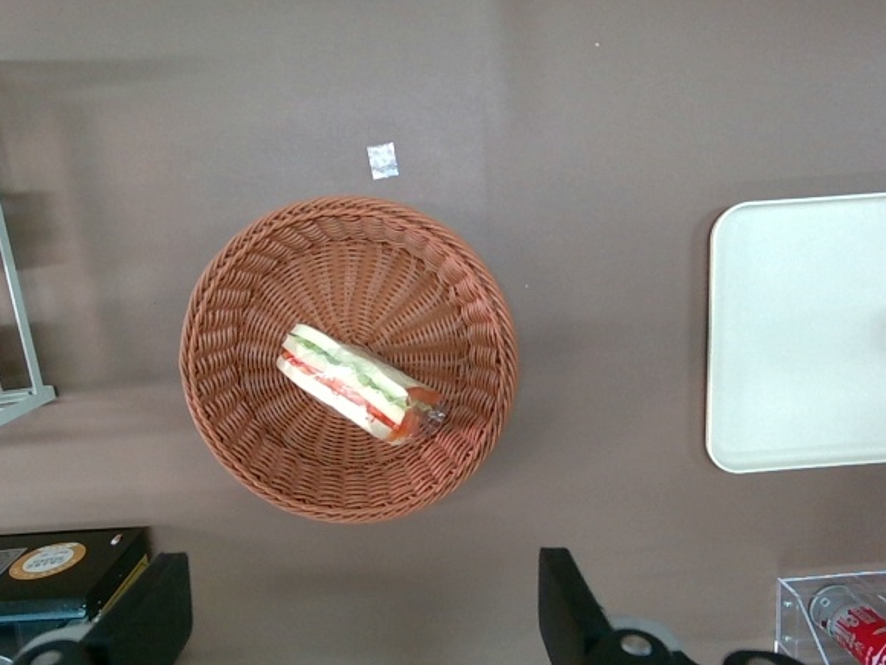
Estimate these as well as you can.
Considering only the image's vertical axis, the way the sandwich lies from the round reddish-brown basket at (370,257) is down.
With respect to the sandwich, the fingertips show up on the right side of the frame.
The vertical direction in the picture that takes the sandwich to the small white scrap is up.
